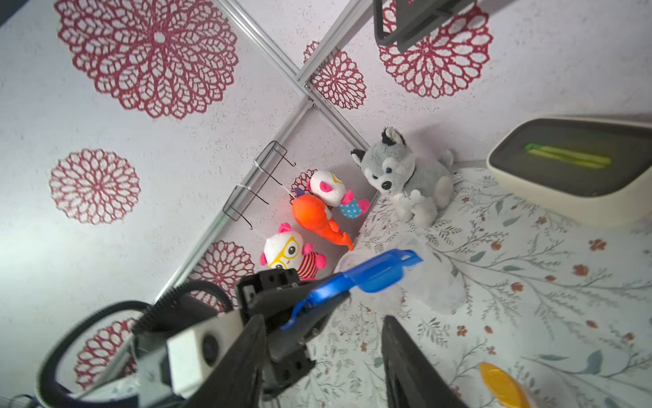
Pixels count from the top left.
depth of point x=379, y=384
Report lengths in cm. 42.3 cm
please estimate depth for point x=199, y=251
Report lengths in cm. 63.4 cm
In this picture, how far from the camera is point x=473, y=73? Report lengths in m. 0.413 m
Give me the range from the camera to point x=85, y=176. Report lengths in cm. 54.4 cm
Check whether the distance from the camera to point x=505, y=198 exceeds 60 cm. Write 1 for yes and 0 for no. 0
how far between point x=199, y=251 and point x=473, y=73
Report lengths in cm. 74.1 cm
